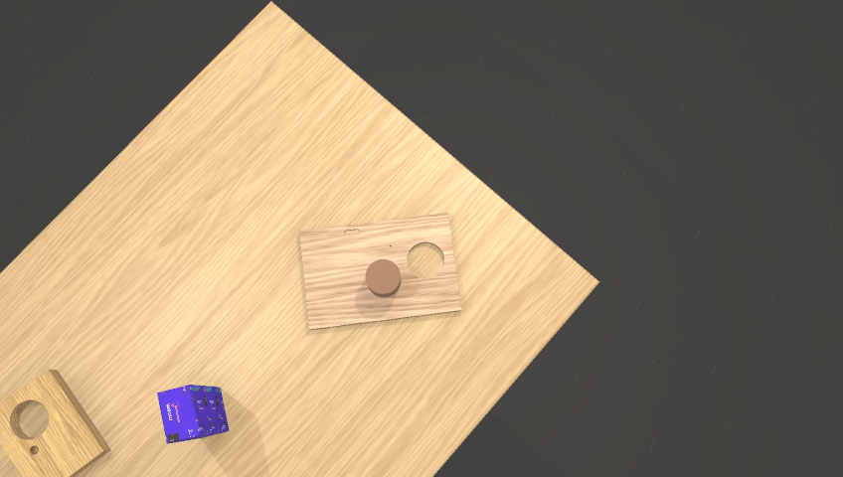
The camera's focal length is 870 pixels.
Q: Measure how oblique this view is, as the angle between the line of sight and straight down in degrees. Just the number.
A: 11
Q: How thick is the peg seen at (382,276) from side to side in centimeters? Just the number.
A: 4.4
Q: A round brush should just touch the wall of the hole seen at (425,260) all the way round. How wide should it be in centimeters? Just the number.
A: 4.9
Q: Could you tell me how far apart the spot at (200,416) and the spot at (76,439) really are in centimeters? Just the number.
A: 21.1
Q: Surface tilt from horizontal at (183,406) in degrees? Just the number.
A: 0
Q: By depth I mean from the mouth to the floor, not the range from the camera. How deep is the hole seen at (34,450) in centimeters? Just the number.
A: 1.3
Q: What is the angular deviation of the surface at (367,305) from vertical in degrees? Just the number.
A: 90
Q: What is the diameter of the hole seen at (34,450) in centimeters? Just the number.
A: 1.1
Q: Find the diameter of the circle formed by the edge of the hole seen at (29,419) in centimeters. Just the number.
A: 4.9
